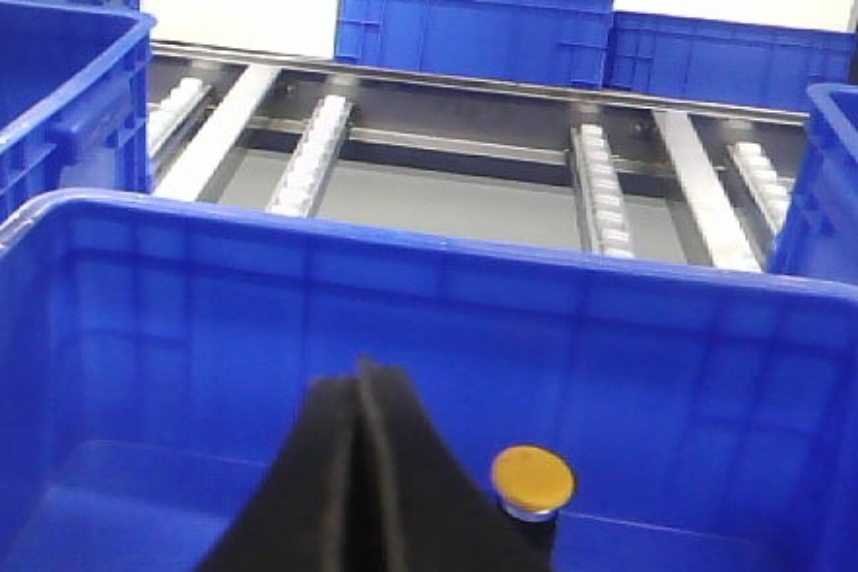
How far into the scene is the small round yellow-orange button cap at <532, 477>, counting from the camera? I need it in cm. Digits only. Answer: 44.2
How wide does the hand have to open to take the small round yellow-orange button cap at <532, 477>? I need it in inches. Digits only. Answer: 1.5
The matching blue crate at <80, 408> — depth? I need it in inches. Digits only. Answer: 21.0
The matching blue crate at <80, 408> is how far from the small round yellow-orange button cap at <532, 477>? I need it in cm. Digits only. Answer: 25.2
